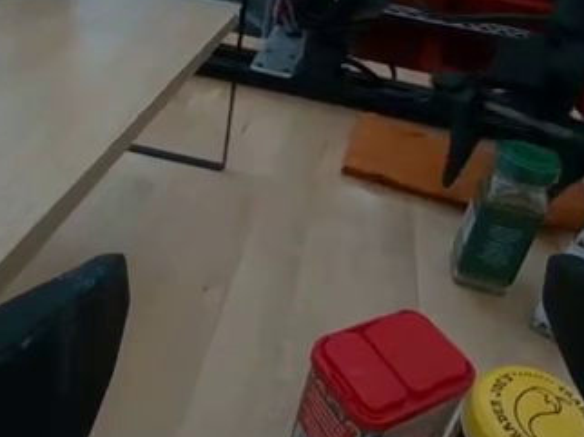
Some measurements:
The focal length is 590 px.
**As a diptych made by cutting this image in two, which panel shows the yellow lid at (530, 428), right or left?
a: right b: left**
a

**Would an on-camera flash light the yellow lid at (530, 428) less strongly than the green-lidded spice jar at (506, 211)?
a: no b: yes**
a

**Would lifting the red box at (389, 381) straight up in the picture leave it on the right side of the image?
a: yes b: no**
a

**Relative to the yellow lid at (530, 428), is a leftward gripper move in the camera view a move away from or toward it?
a: away from b: toward**
a

